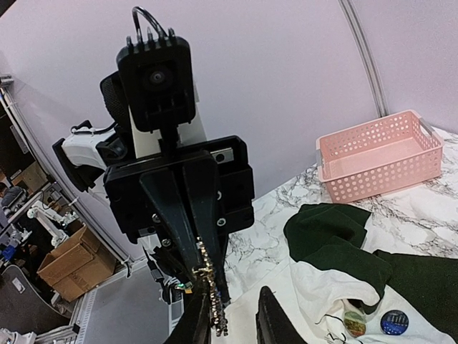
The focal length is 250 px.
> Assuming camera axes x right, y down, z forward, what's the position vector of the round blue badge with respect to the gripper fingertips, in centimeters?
(23.6, 16.1, 15.4)
